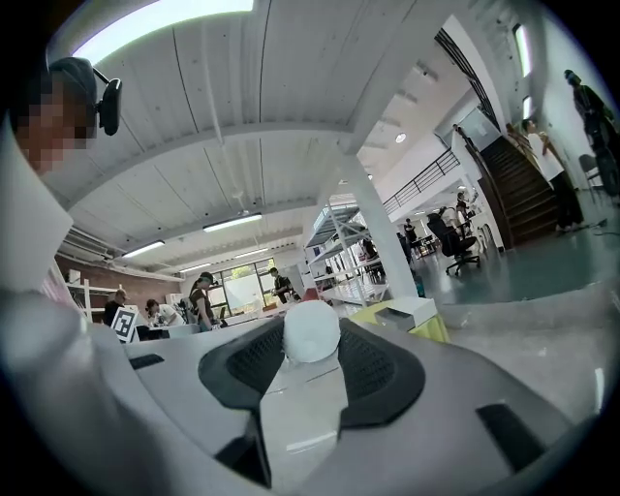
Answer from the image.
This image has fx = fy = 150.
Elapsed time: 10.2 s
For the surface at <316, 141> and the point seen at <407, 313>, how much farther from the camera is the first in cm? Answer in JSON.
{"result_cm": 139}
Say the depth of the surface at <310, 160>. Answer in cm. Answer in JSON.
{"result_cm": 235}
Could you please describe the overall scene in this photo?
This is a wide fisheye view of a large, bright indoor workspace with a high white ceiling, strip lights and shelving. Several people are standing or working around the room, and a staircase rises on the right. In the foreground, dark gripper jaws are around a rounded white object.
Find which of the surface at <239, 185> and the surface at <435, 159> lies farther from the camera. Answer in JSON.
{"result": "surface at <435, 159>"}
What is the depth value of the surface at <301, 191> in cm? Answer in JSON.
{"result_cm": 322}
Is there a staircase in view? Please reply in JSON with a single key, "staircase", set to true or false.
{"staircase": true}
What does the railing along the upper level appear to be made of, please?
Dark metal, it seems.
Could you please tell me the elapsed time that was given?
The elapsed time given is 10.2 s.
